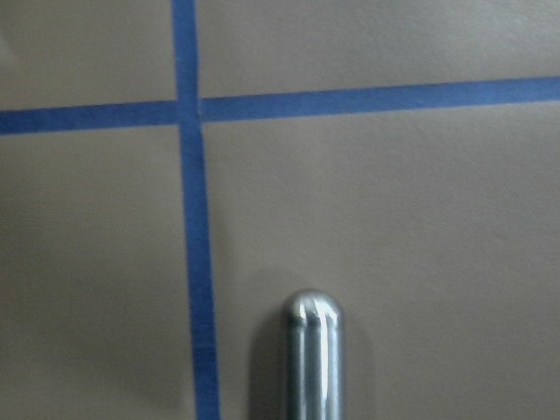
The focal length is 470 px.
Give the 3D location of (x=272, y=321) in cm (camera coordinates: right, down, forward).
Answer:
(-0.3, 4.4, 18.4)

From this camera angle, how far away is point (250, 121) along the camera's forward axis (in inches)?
7.36

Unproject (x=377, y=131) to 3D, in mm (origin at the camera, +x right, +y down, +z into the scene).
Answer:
(39, -31, 187)

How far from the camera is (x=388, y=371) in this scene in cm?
18.3

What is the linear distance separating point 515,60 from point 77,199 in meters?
0.183

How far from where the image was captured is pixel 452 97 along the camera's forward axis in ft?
0.616

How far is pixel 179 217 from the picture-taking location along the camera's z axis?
18.5 centimetres

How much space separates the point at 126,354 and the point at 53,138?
0.297 feet

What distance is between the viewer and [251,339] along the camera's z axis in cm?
18.3

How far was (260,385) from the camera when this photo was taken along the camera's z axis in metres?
0.183

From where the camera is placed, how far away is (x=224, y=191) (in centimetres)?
18.6

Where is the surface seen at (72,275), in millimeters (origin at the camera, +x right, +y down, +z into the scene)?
(-82, 26, 184)

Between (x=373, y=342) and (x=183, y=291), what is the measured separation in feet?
0.253

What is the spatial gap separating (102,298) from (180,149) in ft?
0.216

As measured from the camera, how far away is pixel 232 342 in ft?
0.601

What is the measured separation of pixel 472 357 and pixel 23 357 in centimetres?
17.6

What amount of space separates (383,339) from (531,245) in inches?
2.71

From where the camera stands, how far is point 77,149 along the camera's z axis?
186 millimetres
